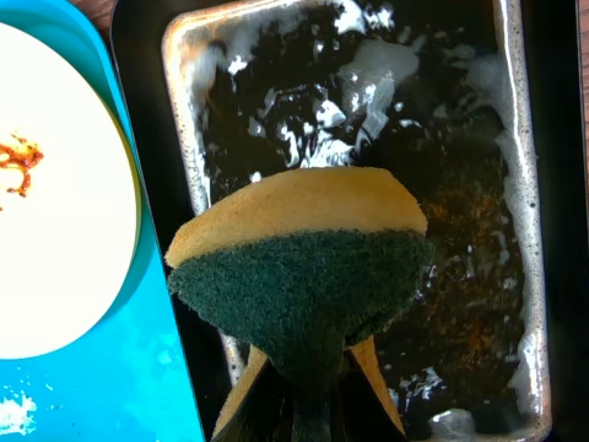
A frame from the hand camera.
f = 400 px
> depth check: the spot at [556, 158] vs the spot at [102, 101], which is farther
spot at [102, 101]
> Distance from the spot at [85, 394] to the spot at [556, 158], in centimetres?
30.5
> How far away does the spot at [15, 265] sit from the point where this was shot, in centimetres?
24.8
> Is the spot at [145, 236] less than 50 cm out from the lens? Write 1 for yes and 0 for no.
1
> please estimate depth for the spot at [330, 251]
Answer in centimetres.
7.1
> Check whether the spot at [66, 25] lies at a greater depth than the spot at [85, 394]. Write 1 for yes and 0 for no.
0
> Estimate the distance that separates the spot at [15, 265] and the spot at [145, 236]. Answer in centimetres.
8.9
